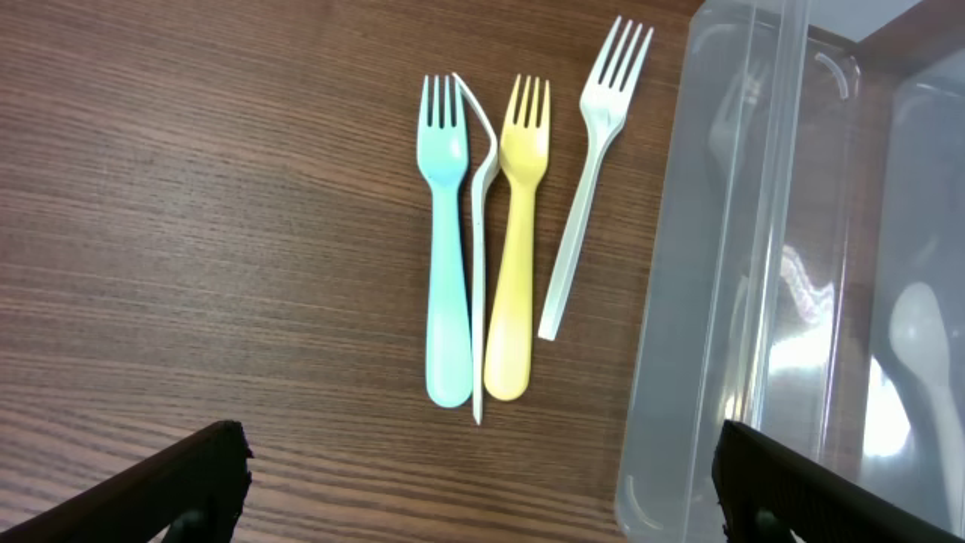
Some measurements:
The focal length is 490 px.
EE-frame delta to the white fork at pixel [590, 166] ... Right: 2.2 inches; up: 0.4 inches; forward: 7.1 inches
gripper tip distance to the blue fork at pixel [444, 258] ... 5.7 inches
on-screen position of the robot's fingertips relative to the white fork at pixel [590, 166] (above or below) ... Below
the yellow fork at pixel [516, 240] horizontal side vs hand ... Right
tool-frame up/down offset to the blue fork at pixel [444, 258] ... Down: 1.0 inches
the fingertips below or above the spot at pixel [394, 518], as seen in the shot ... Above
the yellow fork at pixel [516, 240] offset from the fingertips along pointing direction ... 6.0 inches
